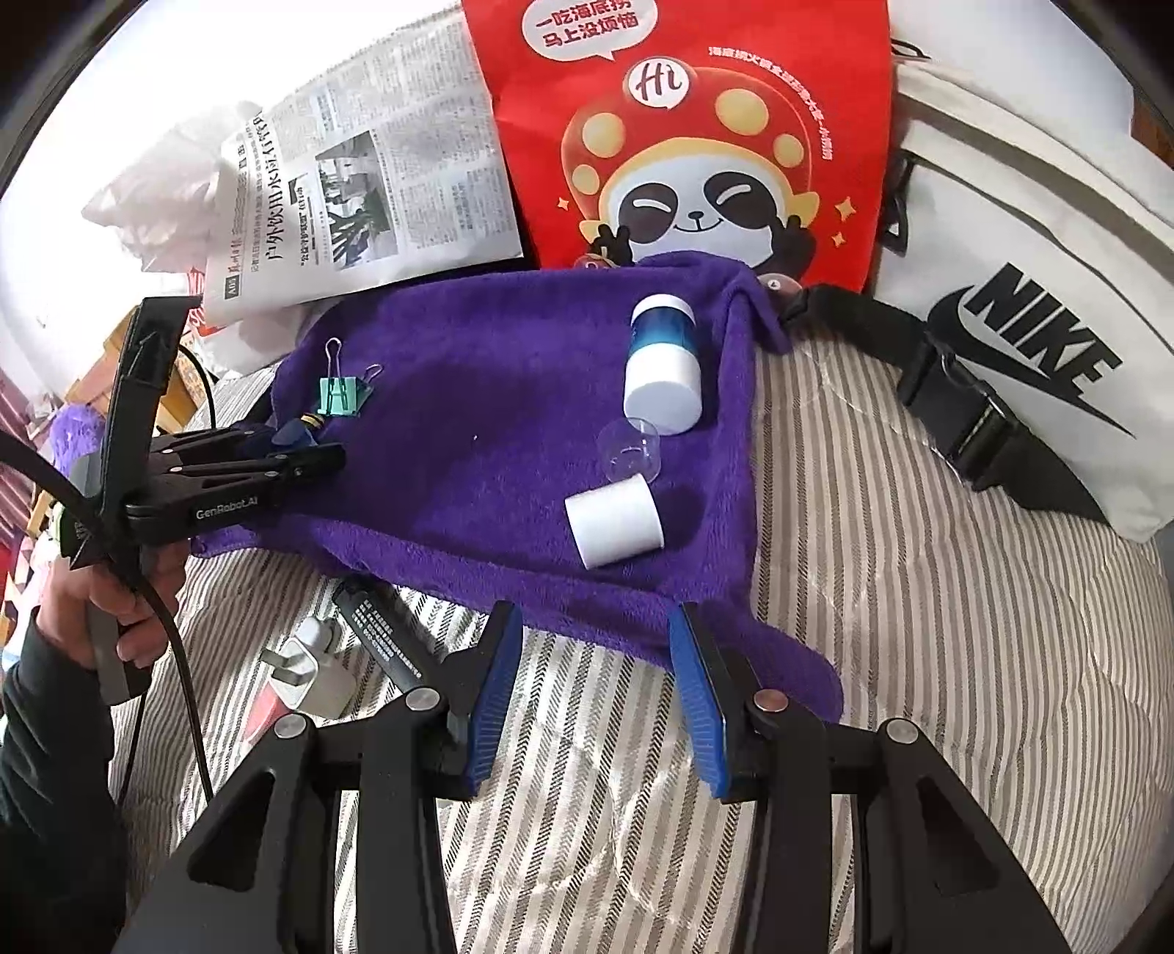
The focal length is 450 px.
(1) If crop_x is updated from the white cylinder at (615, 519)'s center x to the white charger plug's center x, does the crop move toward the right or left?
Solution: left
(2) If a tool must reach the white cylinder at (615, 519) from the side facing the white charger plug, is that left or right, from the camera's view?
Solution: left
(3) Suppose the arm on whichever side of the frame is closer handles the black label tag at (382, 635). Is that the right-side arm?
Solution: no
